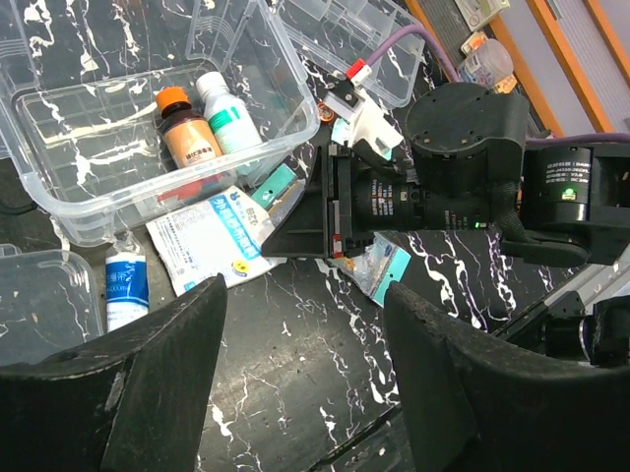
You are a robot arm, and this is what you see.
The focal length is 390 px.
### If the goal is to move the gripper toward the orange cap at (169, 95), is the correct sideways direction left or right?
Left

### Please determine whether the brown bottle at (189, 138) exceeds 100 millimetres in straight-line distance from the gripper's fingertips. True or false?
True

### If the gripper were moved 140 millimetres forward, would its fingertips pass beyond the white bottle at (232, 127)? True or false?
False

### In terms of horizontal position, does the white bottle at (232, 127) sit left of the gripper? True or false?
True

